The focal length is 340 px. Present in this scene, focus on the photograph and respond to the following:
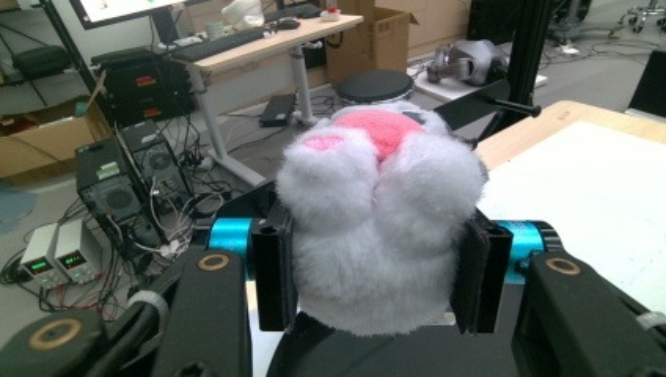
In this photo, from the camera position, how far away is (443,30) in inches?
120.90

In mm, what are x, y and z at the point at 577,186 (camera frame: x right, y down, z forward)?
(326, -3, 452)

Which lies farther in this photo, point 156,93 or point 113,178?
point 156,93

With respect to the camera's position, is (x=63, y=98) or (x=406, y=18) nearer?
(x=406, y=18)

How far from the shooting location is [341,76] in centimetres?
246.0

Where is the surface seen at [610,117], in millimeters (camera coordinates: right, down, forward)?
(508, -131, 620)

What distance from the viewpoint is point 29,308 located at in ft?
4.105

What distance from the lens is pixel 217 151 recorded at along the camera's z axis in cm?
175.5

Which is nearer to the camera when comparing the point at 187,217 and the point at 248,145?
the point at 187,217

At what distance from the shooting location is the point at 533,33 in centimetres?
121.3

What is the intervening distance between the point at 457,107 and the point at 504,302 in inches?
7.87

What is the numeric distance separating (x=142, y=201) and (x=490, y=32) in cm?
298.3

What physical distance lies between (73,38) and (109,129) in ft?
2.198

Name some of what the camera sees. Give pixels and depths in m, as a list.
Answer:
- white plush toy (380, 228): 0.081 m

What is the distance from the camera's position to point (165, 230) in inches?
56.68

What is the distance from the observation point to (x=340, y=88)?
137.3 cm

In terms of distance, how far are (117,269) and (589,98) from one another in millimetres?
2667

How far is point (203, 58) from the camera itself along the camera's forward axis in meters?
1.230
